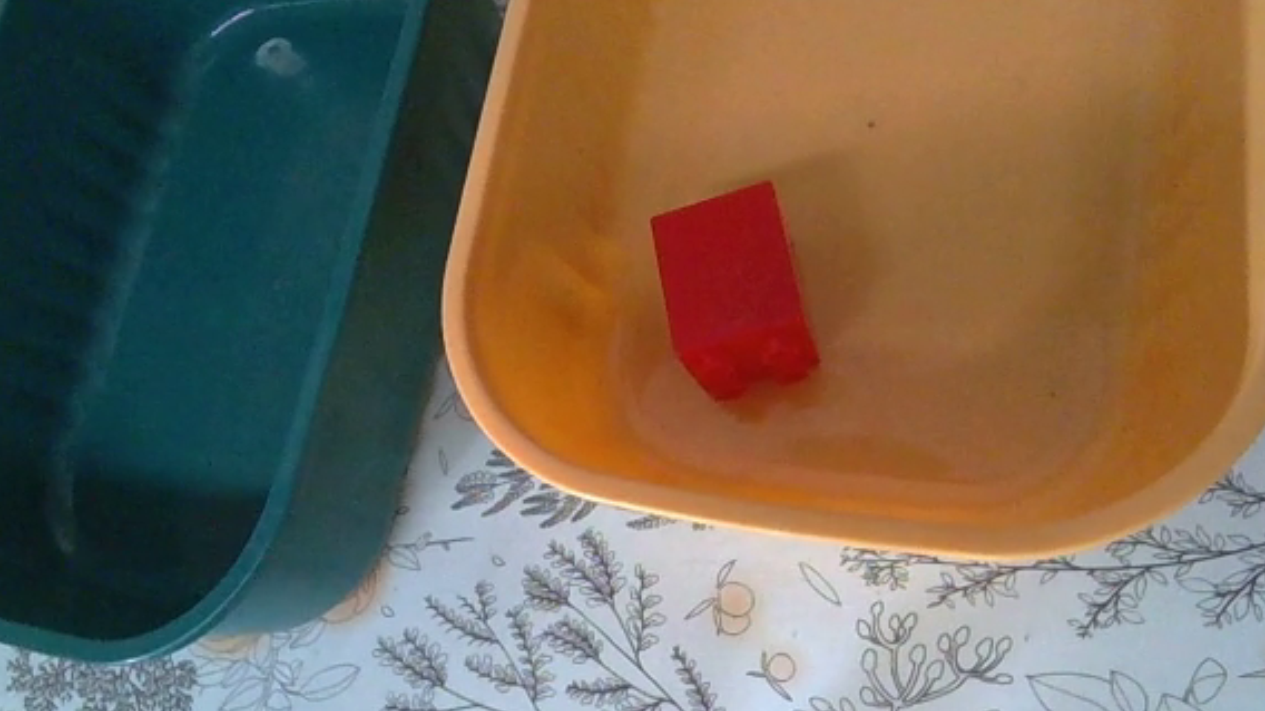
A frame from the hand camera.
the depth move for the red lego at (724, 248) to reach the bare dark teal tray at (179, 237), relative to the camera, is farther
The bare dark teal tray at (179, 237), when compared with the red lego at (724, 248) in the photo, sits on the left.
